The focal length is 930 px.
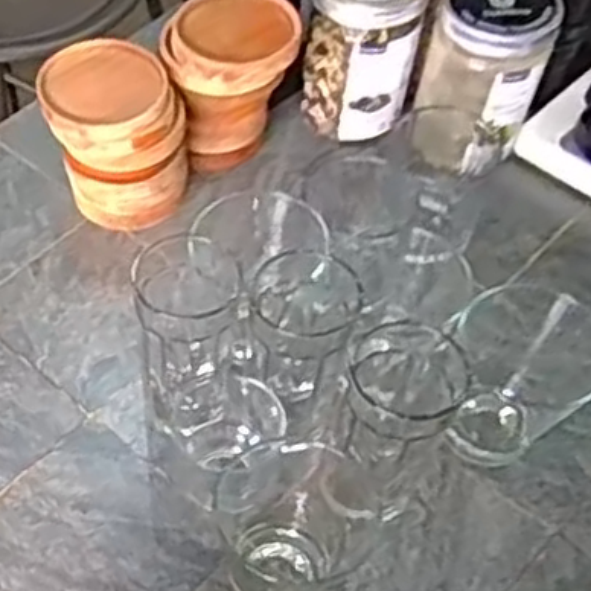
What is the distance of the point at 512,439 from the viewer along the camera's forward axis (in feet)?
2.268

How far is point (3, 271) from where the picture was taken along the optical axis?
0.759 metres

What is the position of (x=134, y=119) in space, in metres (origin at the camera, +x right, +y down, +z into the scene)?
(-0.127, -0.135, 0.746)

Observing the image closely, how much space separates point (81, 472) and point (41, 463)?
3.1 centimetres

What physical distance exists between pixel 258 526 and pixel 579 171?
43.6 centimetres

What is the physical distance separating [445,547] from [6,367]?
1.144 ft

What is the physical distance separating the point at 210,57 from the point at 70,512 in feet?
1.233

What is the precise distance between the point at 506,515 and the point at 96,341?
327mm

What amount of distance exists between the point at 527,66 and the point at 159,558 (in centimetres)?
47.8

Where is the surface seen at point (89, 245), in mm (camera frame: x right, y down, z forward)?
(-175, -42, 789)

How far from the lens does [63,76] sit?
0.756 metres

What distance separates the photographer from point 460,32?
0.799 meters

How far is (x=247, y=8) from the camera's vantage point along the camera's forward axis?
801 millimetres

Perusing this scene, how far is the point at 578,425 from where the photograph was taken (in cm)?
71.0

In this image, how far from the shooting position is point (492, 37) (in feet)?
2.570

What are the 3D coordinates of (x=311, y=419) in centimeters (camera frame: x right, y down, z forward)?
(1.0, 8.3, 62.2)

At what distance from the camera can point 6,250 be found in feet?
2.542

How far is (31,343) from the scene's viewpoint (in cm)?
71.4
